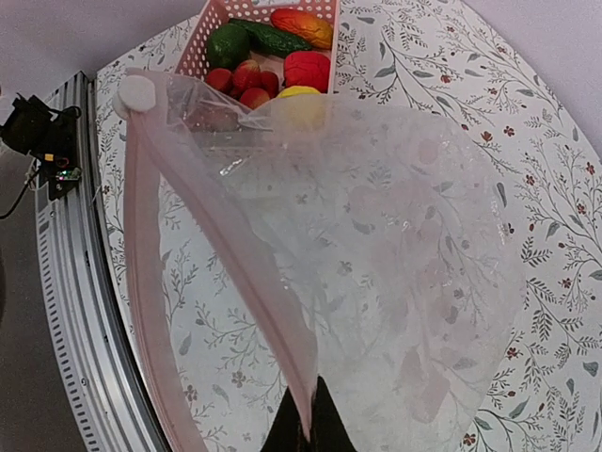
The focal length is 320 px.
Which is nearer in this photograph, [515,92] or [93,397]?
[93,397]

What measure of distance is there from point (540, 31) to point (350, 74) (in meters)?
0.324

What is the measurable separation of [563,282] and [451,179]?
19.4 centimetres

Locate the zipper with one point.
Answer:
(221,250)

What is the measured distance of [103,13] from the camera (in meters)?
0.449

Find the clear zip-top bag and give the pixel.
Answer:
(395,273)

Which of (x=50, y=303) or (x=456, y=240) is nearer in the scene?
(x=456, y=240)

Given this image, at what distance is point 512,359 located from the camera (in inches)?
11.04

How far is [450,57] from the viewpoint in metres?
0.409

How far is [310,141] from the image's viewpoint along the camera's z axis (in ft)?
1.226

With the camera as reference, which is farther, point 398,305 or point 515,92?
point 515,92

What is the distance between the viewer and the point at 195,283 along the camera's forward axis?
35.6 centimetres

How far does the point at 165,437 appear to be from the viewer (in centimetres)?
30.3

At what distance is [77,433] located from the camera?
0.310 metres

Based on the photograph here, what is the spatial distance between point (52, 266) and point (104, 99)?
314 mm

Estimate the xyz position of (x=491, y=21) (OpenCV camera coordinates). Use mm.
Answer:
(336, -360, 422)

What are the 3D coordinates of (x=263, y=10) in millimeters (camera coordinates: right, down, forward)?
(-62, -343, 437)

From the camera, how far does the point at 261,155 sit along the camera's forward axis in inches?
14.32

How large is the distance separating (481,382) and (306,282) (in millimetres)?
223
